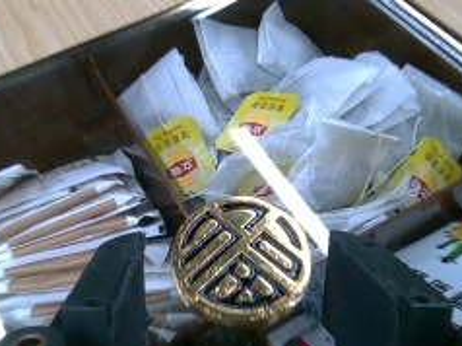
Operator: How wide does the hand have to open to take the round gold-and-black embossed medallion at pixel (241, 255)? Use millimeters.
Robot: 30 mm, roughly.
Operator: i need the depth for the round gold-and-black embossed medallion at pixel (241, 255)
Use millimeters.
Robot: That's 95 mm.
